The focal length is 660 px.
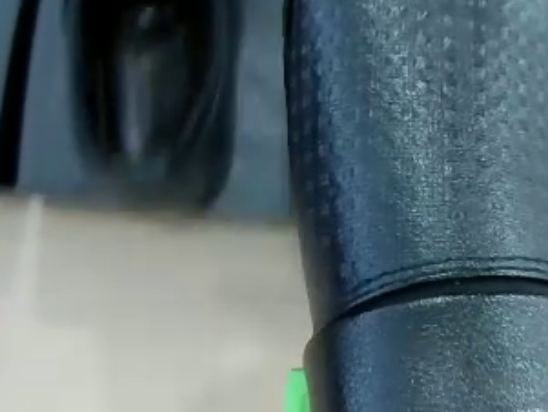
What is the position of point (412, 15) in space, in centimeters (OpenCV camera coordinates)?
(2.4, -3.4, 11.3)

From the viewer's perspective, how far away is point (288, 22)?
132mm

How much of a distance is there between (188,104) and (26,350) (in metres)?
0.21

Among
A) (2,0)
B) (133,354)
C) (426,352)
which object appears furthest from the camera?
(133,354)

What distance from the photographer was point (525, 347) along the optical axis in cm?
9.2

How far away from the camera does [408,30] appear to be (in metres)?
0.11

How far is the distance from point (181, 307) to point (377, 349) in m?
0.31

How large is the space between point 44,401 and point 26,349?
0.113 ft

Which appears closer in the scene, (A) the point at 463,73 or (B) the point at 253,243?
(A) the point at 463,73

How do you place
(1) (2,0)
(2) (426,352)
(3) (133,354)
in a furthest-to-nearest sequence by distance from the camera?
(3) (133,354), (1) (2,0), (2) (426,352)

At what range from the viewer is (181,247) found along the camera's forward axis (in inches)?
15.96

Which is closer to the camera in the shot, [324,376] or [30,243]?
[324,376]

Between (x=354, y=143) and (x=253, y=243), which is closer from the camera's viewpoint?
(x=354, y=143)

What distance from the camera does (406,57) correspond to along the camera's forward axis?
11.1cm

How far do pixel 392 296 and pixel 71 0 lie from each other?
0.22 meters

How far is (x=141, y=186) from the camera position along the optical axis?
0.27 metres

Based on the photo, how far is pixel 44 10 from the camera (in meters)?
0.35

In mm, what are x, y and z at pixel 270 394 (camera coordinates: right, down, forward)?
(-3, 113, 387)

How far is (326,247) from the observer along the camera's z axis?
0.369 ft

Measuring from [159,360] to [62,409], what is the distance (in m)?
0.07

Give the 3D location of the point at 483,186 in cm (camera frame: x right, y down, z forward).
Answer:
(3.4, -0.3, 10.3)

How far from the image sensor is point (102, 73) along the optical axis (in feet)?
0.91

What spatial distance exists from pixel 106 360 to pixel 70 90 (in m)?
0.18
